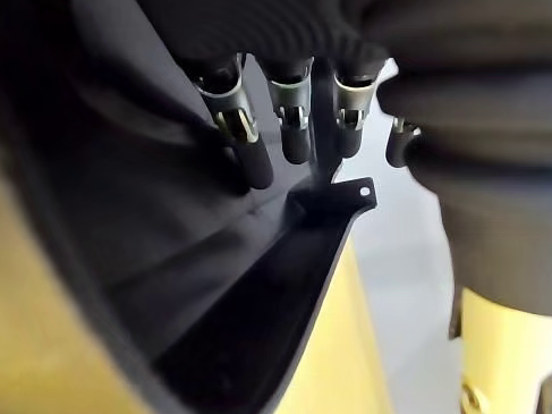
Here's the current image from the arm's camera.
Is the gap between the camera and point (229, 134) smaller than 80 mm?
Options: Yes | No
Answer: No
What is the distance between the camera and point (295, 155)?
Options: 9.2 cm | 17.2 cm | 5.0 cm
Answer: 17.2 cm
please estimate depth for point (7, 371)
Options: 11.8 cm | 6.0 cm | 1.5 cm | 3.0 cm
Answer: 6.0 cm
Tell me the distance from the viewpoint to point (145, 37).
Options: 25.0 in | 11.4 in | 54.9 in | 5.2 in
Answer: 5.2 in
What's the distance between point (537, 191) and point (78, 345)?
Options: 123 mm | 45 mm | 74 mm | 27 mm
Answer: 74 mm
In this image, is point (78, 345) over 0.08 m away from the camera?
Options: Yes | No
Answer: No
